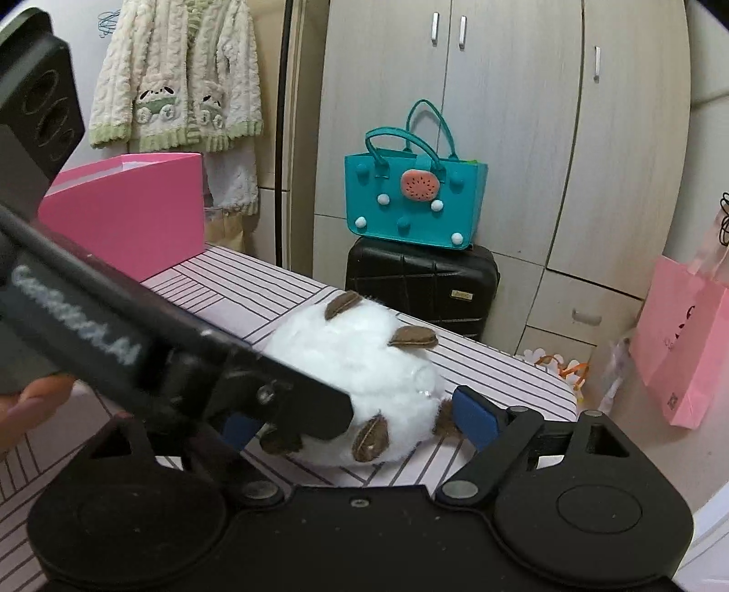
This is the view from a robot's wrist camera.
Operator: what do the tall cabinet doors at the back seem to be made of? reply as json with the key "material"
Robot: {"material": "wood"}
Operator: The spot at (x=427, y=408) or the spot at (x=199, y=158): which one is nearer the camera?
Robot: the spot at (x=427, y=408)
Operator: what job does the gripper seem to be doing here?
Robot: grasping a soft toy
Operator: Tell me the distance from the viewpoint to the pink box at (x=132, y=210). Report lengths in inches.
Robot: 9.3 inches
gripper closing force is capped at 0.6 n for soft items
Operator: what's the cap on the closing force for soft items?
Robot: the closing force is capped at 0.6 n.
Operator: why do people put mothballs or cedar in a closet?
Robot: they do it to keep moths from eating holes in their clothes.
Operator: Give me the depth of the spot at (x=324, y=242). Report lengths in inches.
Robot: 41.3 inches
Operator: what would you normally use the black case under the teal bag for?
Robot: carrying or storing belongings
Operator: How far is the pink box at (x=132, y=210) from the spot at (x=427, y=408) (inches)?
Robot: 10.8 inches
